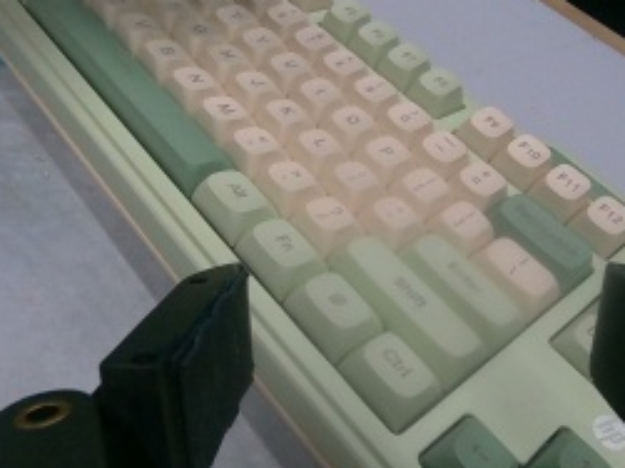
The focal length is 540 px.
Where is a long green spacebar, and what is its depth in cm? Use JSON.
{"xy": [187, 155], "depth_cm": 16.5}
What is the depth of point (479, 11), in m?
0.382
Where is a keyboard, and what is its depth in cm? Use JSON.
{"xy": [297, 153], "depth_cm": 18.2}
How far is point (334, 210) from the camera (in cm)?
16.5
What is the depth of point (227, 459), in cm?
13.9
